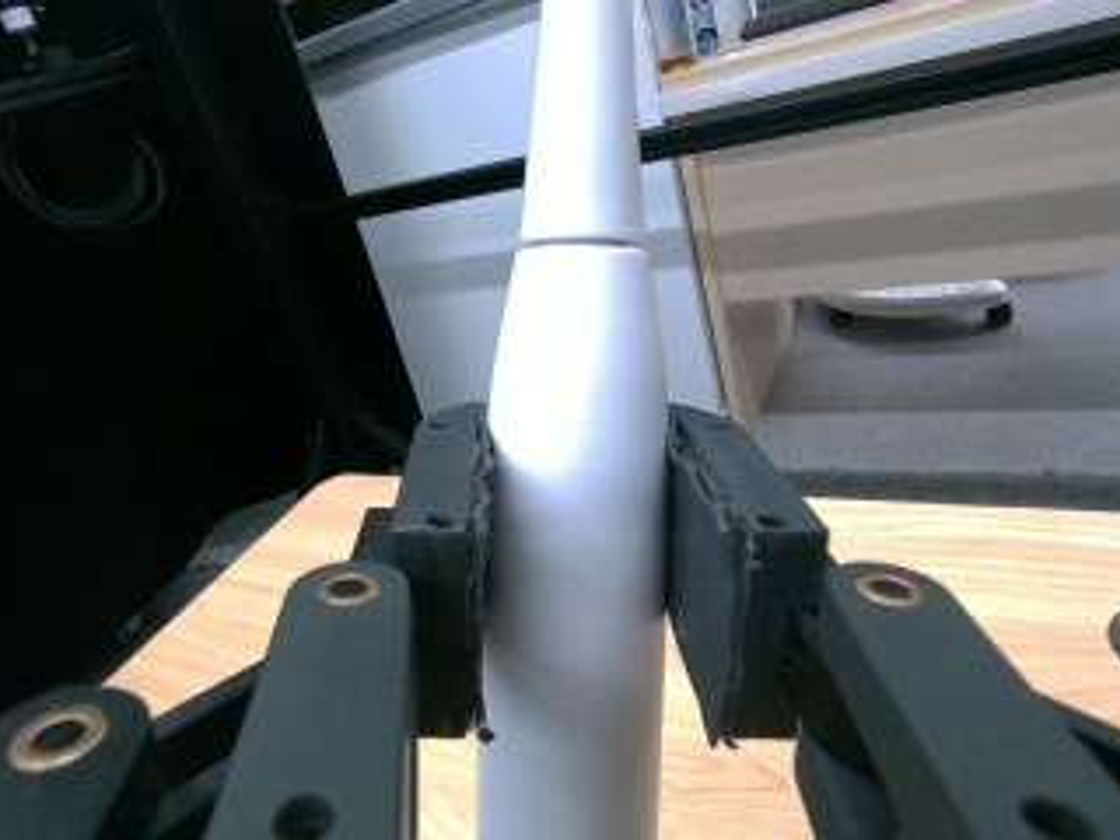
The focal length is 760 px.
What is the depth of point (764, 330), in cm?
166.0
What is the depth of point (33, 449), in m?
1.143
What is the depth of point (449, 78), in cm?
129.9
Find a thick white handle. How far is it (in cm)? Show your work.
Location: (575, 526)
Opposite edges: (488, 418), (666, 422)
Size in pixels = √((666 − 488)² + (422 − 418)²) = 178 px
Physical size ≈ 2.3 cm
Distance from the camera = focal length × physical size ÷ size in pixels = 760 × 2.3 ÷ 178 = 9.8 cm
